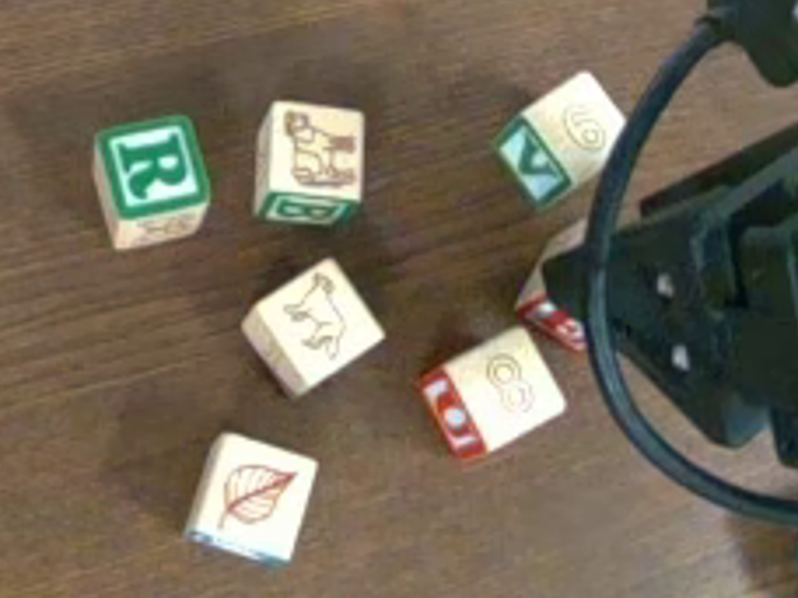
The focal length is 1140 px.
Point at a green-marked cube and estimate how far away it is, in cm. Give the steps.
Pixel: (148, 173)
Edge pixels: (98, 194), (203, 168)
Size in pixels = sqrt((203 - 98)^2 + (194 - 168)^2) = 108 px
True size ≈ 3.3 cm
Depth = focal length * true size / size in pixels = 1140 * 3.3 / 108 = 34.8 cm
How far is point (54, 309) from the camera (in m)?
0.365
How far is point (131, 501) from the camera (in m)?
0.356
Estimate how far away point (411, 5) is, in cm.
41.5
